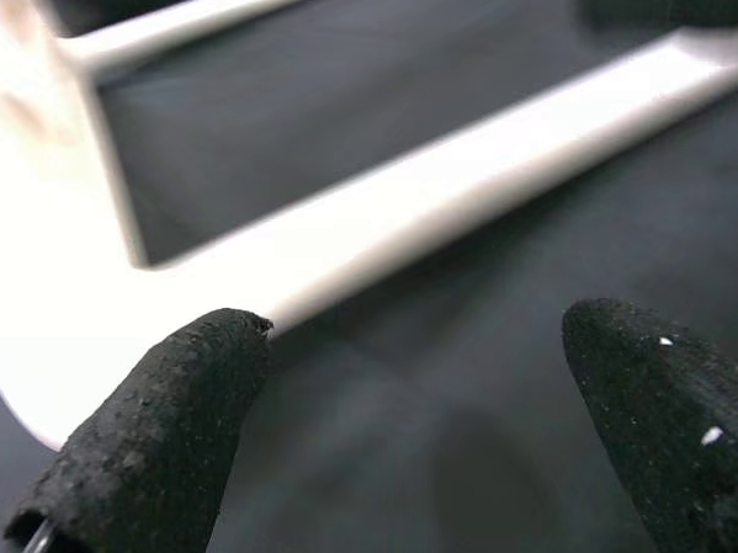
the point at <606, 318> distance to camera: 87 mm
nearest pick (the point at <440, 394>, the point at <690, 531>): The point at <690, 531>
distance from camera to the point at <705, 515>: 62 mm
nearer item, the point at <608, 262> vs the point at <667, 404>: The point at <667, 404>
